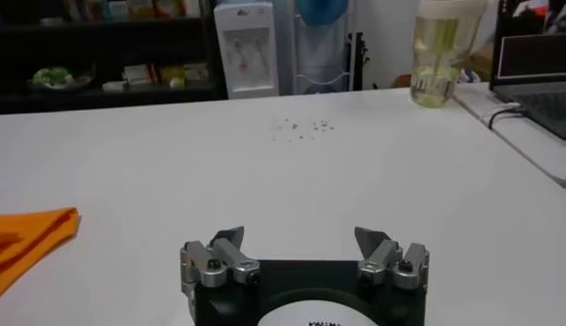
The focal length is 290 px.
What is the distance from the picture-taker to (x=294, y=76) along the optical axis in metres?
1.920

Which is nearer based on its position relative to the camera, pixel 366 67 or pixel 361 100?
pixel 361 100

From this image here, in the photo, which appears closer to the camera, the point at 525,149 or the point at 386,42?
the point at 525,149

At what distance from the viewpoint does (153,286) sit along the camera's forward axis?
0.948 ft

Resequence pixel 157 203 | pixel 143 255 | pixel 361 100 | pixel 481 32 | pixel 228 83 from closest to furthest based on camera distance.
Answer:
pixel 143 255 → pixel 157 203 → pixel 361 100 → pixel 228 83 → pixel 481 32

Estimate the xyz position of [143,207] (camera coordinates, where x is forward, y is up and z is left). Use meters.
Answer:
(0.386, -0.058, 0.191)

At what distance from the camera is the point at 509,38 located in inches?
22.41

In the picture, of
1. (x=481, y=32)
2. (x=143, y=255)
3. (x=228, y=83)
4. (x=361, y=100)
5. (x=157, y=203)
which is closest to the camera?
(x=143, y=255)

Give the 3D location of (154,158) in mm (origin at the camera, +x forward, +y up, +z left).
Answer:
(486, 10, 222)

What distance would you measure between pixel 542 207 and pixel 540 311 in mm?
149

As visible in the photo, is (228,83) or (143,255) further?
(228,83)

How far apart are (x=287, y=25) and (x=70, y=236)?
5.877 ft

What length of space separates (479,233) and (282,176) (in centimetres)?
25.0

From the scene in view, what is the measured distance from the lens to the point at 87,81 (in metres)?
1.816

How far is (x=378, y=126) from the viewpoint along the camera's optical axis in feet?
1.728

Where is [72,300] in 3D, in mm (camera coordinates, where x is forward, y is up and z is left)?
(282, -134, 209)

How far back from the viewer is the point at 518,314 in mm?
246

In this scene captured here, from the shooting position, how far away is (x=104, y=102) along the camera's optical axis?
191.5 cm

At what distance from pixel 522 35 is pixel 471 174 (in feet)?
1.241

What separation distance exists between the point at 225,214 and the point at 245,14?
1.355 meters

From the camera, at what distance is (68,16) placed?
176.0 cm

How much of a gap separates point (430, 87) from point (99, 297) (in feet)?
1.969

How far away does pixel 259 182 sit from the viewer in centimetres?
41.4
